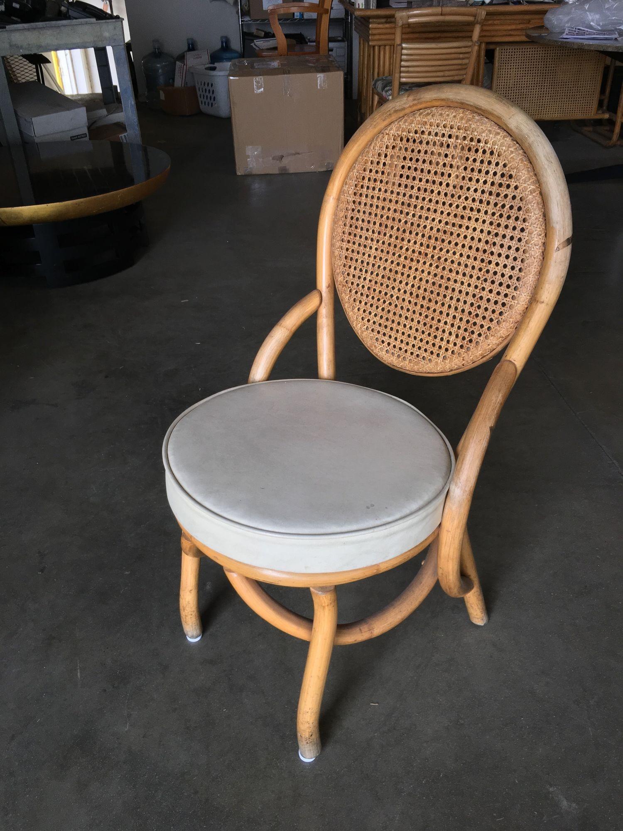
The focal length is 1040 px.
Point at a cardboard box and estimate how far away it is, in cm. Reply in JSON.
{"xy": [286, 114], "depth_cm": 498.3}
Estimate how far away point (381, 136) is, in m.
2.62
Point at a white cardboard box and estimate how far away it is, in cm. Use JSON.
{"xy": [45, 111], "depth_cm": 458.8}
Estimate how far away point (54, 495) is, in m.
3.08
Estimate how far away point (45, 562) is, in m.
2.91
